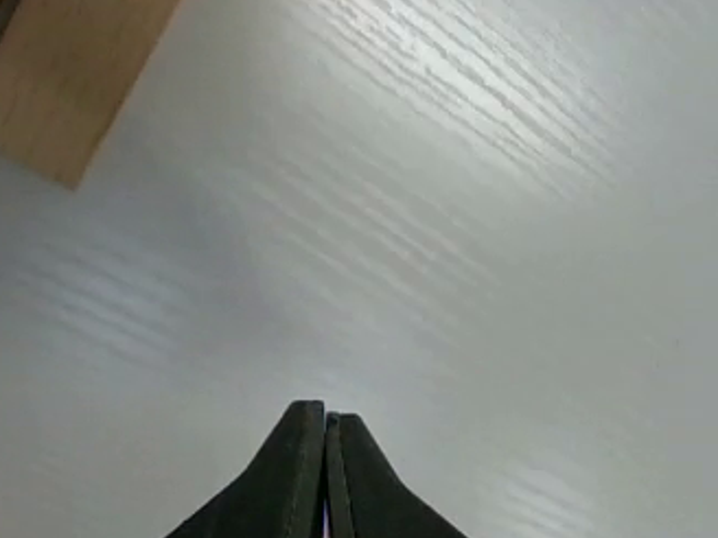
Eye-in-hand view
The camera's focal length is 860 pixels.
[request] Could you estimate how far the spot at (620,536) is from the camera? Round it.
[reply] 0.25 metres.
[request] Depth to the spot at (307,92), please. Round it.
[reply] 0.18 metres.
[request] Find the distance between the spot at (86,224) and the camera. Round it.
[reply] 0.19 metres.
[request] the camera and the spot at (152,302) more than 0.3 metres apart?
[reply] No.
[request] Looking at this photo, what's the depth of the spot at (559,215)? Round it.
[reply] 0.21 metres.
